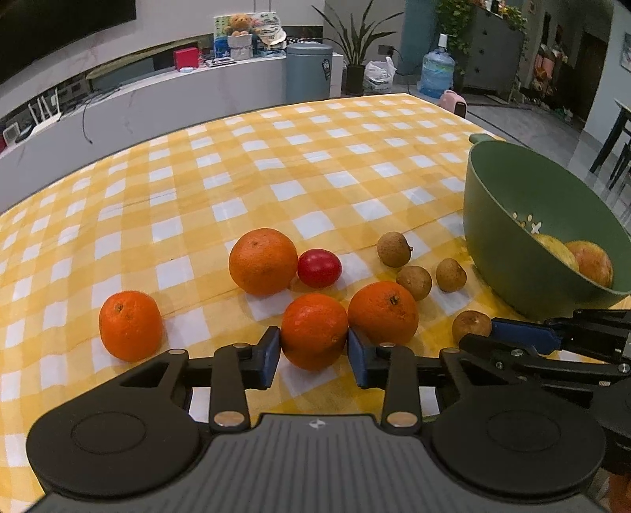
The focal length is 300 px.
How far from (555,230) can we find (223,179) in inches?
15.20

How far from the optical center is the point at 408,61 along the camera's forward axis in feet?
6.680

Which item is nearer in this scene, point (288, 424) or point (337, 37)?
point (288, 424)

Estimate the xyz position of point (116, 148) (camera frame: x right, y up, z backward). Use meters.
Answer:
(-1.078, 0.620, -1.214)

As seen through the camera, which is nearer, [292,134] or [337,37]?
[292,134]

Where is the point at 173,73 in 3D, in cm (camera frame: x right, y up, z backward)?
(-80.1, 106.5, -123.8)

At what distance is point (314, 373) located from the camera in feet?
0.557

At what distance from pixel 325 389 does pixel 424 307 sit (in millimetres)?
95

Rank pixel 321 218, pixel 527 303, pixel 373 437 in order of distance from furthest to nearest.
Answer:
pixel 321 218 > pixel 527 303 > pixel 373 437

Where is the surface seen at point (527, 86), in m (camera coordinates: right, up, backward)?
(3.207, 2.721, -2.996)

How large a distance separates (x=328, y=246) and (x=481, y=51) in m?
2.991

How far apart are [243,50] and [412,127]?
1.472 m

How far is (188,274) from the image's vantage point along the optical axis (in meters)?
0.215

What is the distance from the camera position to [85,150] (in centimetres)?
110.1

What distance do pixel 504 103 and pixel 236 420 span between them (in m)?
3.674

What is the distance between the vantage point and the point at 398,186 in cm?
30.8

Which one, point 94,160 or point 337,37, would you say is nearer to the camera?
point 94,160

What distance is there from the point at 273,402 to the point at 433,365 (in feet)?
0.323

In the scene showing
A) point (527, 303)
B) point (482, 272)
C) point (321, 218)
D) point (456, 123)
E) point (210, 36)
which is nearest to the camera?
point (527, 303)

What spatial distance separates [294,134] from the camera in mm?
383

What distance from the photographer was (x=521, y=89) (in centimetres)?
285.9

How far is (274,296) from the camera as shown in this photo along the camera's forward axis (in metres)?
0.205

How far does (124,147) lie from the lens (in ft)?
4.073
